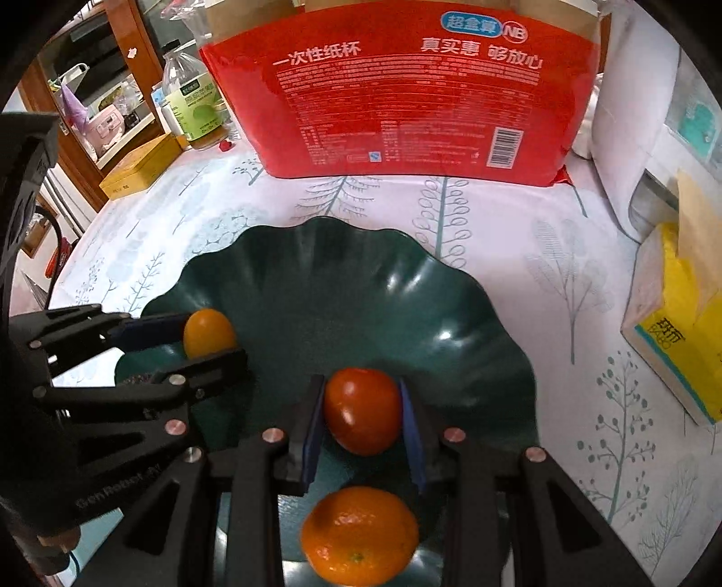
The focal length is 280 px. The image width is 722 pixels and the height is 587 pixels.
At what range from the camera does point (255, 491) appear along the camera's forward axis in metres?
0.052

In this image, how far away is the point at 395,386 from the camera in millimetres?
107

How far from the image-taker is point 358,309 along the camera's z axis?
0.476 ft

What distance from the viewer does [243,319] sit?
154 mm

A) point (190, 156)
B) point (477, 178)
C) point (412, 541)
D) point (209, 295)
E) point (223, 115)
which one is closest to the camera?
point (412, 541)

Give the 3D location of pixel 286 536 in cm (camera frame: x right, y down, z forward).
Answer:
(-3.7, 10.9, 9.7)

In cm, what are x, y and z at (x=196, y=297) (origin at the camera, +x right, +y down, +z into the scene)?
(-10.7, -0.8, 15.5)

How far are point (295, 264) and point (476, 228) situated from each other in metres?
0.122

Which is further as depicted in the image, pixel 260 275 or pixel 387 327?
pixel 260 275

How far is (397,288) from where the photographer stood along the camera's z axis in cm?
14.1

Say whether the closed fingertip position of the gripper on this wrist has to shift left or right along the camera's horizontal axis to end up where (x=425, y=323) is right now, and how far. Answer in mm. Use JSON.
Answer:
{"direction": "right", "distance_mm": 30}

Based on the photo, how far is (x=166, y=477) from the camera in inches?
2.02

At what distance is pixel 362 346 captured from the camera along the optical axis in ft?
0.450

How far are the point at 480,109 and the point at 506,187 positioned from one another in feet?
0.251

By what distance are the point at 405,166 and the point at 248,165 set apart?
0.178 metres

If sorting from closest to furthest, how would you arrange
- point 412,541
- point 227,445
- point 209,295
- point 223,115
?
point 412,541 → point 227,445 → point 209,295 → point 223,115

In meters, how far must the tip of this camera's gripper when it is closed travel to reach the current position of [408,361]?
0.024

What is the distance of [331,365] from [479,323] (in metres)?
0.074

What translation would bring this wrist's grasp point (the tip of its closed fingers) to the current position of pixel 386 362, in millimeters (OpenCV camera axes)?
(11, -12, 2)

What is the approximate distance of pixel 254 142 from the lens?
0.191 metres

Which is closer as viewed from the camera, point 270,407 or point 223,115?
point 270,407

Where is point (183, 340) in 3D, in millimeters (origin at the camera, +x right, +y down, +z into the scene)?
(-102, 17, 133)

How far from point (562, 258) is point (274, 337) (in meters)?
0.195

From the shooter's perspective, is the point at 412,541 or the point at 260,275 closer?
the point at 412,541

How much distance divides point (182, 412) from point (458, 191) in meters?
0.221

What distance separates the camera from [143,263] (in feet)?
0.699

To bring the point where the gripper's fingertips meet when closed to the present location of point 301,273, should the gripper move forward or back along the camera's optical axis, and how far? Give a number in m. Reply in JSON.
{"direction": "forward", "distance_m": 0.028}
